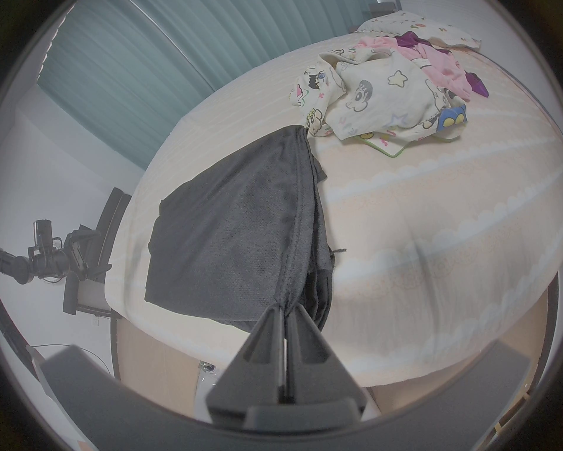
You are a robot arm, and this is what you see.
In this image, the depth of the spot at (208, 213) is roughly 7 in.
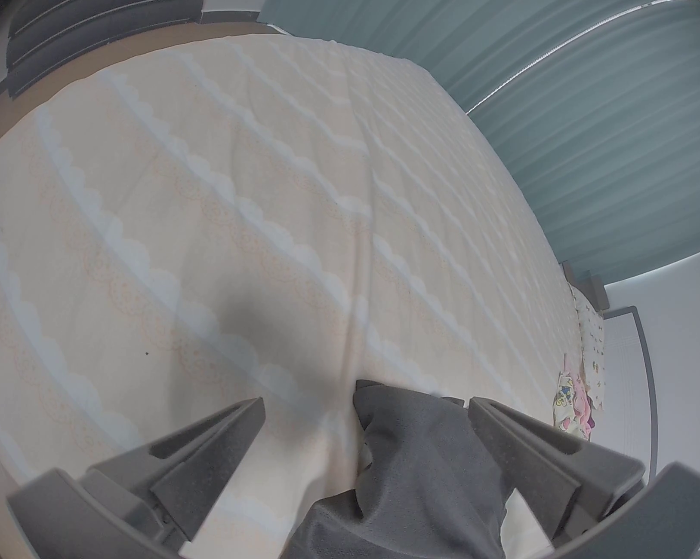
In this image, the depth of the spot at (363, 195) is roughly 8 in.
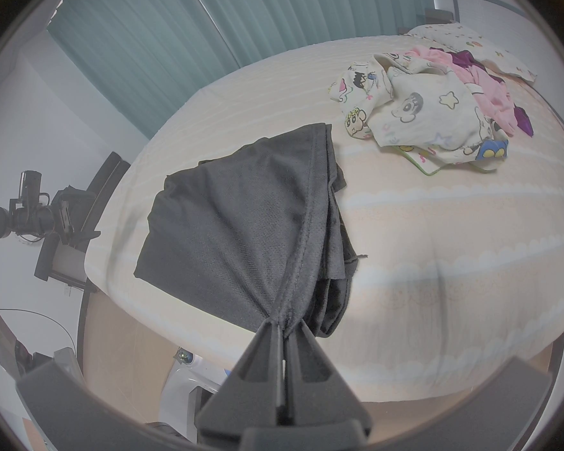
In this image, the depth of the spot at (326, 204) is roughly 5 in.
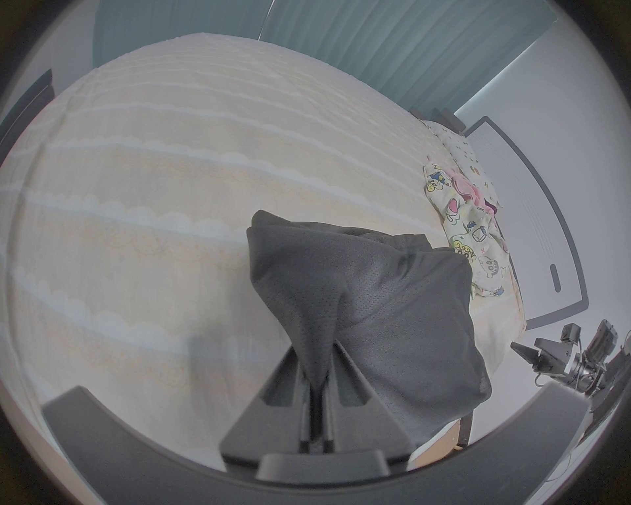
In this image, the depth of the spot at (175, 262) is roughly 4 in.
